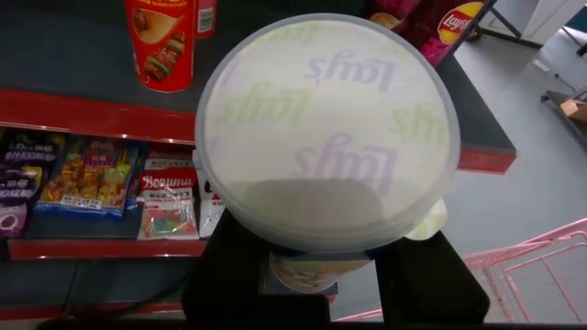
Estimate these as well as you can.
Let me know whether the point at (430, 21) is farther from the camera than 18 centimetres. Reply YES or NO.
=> YES.
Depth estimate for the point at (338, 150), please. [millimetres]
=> 73
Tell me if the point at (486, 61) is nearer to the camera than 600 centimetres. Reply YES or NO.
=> YES.
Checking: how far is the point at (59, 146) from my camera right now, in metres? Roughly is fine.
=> 0.70
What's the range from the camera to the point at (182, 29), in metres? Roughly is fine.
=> 0.31
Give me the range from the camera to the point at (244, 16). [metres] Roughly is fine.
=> 0.52
